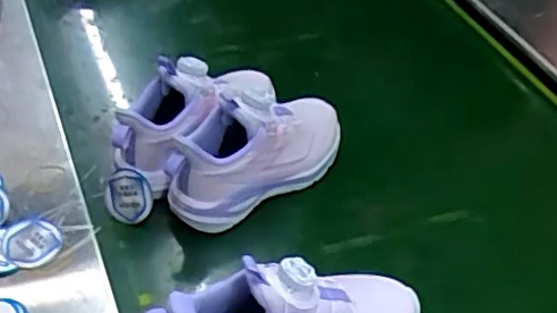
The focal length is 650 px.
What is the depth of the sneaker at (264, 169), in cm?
61.6
